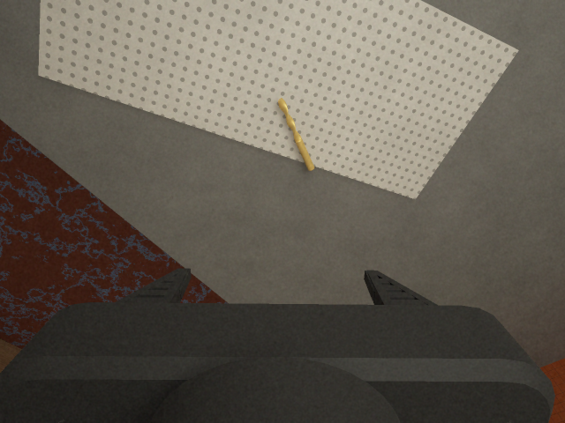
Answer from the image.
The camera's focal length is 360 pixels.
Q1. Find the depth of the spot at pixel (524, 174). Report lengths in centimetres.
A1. ~49.4 cm

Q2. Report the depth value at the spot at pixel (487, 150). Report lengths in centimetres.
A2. ~46.9 cm

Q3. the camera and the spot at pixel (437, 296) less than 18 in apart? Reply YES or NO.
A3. NO

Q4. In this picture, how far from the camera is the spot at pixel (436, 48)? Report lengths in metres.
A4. ~0.391 m

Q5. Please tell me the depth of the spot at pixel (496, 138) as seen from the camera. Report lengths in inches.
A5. ~18.1 in

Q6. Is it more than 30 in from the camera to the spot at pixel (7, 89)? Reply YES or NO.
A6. NO

